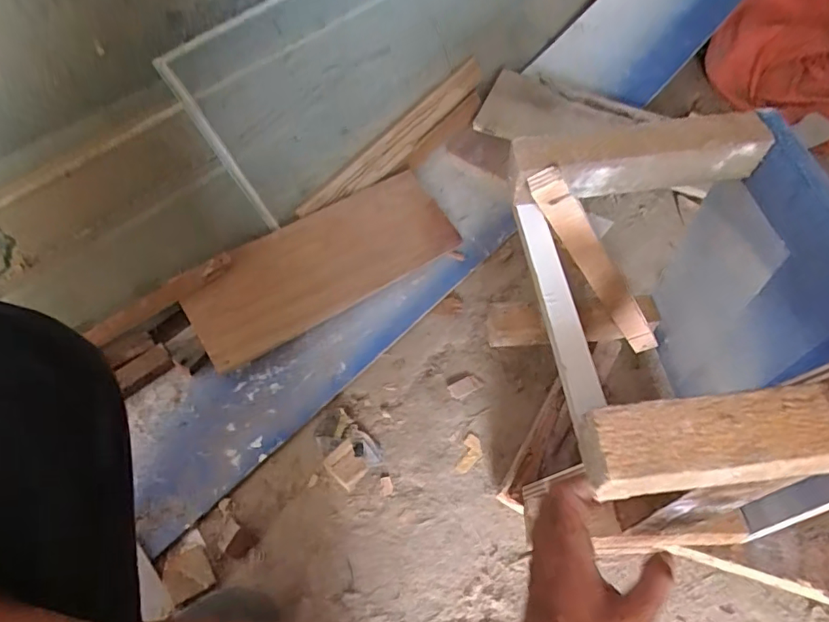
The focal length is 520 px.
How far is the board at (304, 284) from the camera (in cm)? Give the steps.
Edge pixels: (195, 330), (435, 201)
True size ≈ 38.2 cm
Apparent size = √((435 - 195)² + (330 - 201)²) = 272 px
Depth = focal length × true size / apparent size = 520 × 38.2 / 272 = 73.0 cm
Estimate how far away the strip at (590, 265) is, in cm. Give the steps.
Edge pixels: (538, 171), (649, 349)
True size ≈ 20.6 cm
Apparent size = √((649 - 538)² + (349 - 171)²) = 210 px
Depth = focal length × true size / apparent size = 520 × 20.6 / 210 = 51.0 cm
